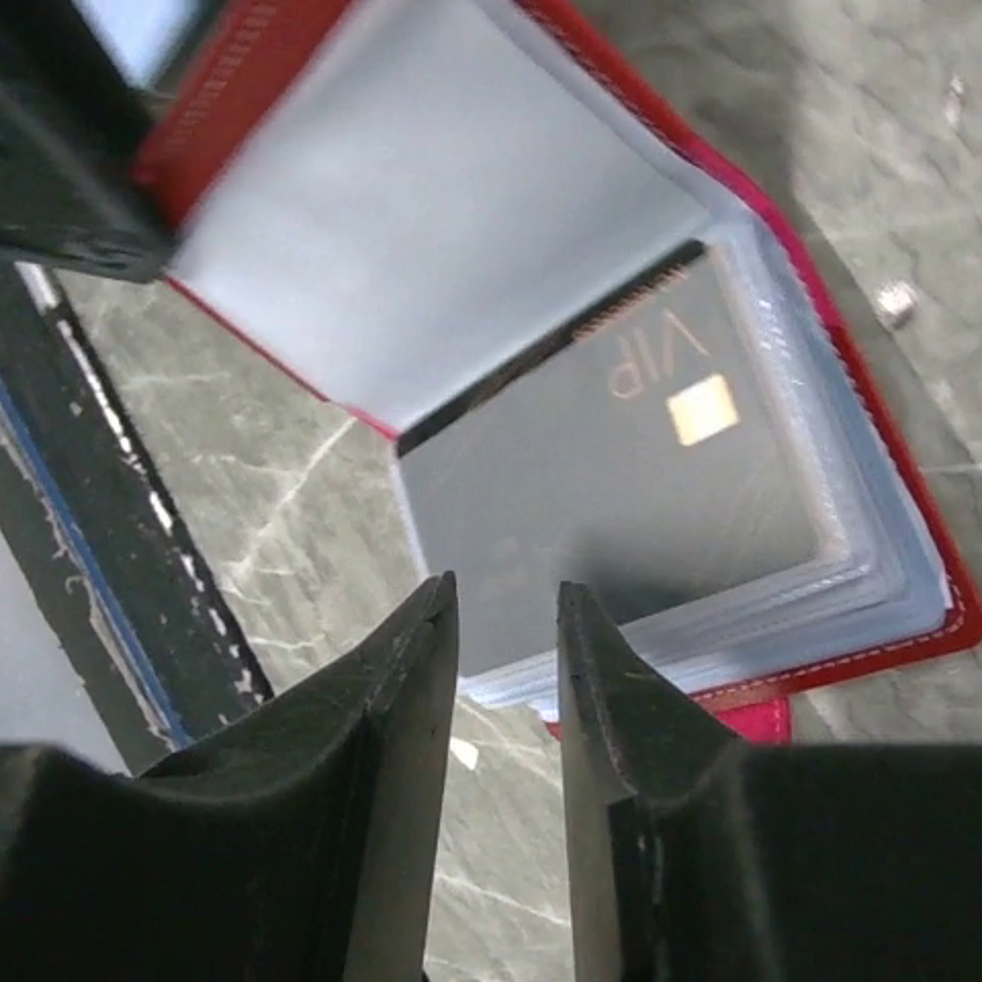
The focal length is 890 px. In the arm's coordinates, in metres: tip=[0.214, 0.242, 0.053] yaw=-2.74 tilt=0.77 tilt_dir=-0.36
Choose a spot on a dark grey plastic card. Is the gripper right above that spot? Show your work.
Dark grey plastic card: pixel (608, 471)
Where the gripper would land: (567, 557)
Gap right in the picture ≈ 0.006 m
Gap up in the picture ≈ 0.017 m
Picture right, in the arm's axes = (cos(yaw), sin(yaw)) = (cos(-2.74), sin(-2.74)) = (-0.920, -0.391)
Picture up, in the arm's axes = (-sin(yaw), cos(yaw)) = (0.391, -0.920)
Move = gap right × picture right + gap up × picture up = 0.006 × (-0.920, -0.391) + 0.017 × (0.391, -0.920) = (0.001, -0.018) m
New position = tip + move = (0.214, 0.242) + (0.001, -0.018) = (0.215, 0.224) m
Length of the move = √(0.001² + (-0.018)²) = 0.018 m
Lined up (within 0.02 m)? 0.018 < 0.02, so yes
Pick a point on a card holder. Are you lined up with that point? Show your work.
Card holder: pixel (453, 205)
Where the gripper would land: (567, 557)
Gap right in the picture ≈ -0.022 m
Gap up in the picture ≈ 0.061 m
Picture right, in the arm's axes = (cos(yaw), sin(yaw)) = (cos(-2.74), sin(-2.74)) = (-0.920, -0.391)
Picture up, in the arm's axes = (-sin(yaw), cos(yaw)) = (0.391, -0.920)
Move = gap right × picture right + gap up × picture up = -0.022 × (-0.920, -0.391) + 0.061 × (0.391, -0.920) = (0.044, -0.048) m
New position = tip + move = (0.214, 0.242) + (0.044, -0.048) = (0.258, 0.194) m
Length of the move = √(0.044² + (-0.048)²) = 0.065 m
Lined up (within 0.02 m)? 0.065 ≥ 0.02, so no
